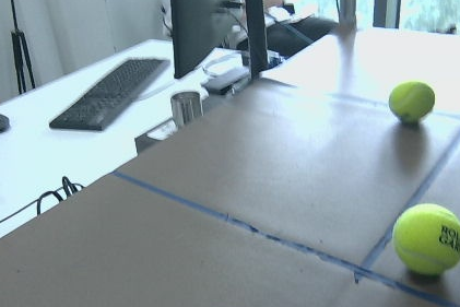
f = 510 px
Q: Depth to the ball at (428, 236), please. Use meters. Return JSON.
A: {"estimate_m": 0.489}
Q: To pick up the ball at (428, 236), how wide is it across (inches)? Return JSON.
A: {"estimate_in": 2.6}
